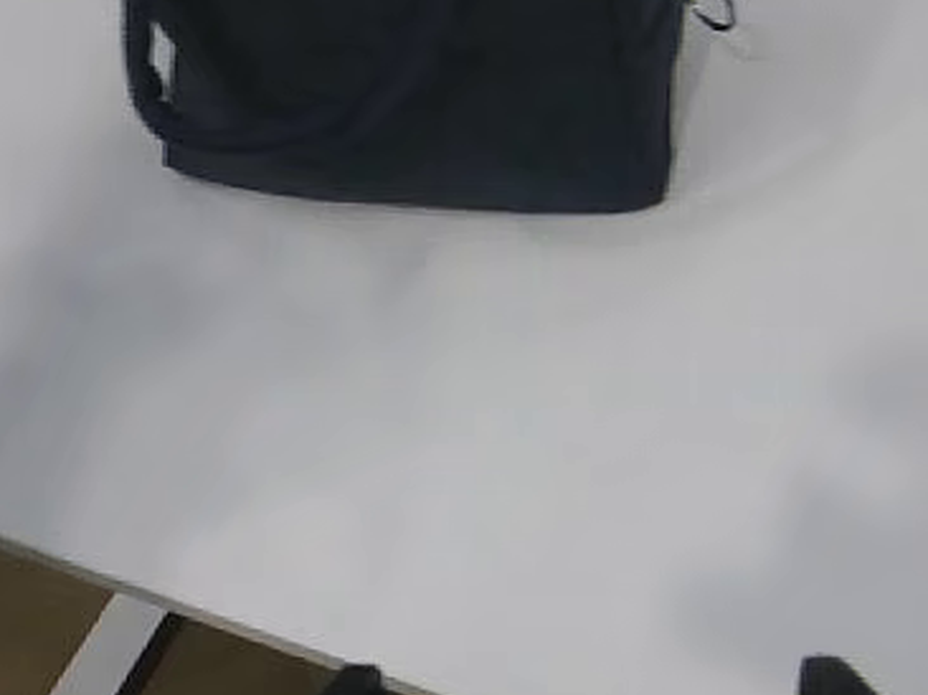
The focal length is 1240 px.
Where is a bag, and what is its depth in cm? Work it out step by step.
Position in the image: (389, 62)
Edge pixels: (128, 67), (673, 67)
Span in pixels = 673 - 128 = 545 px
Real span ≈ 20.8 cm
Distance = focal length × real span / span in pixels = 1240 × 20.8 / 545 = 47.3 cm
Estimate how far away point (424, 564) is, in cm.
46.8
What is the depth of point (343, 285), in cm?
54.1
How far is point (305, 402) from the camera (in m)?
0.510
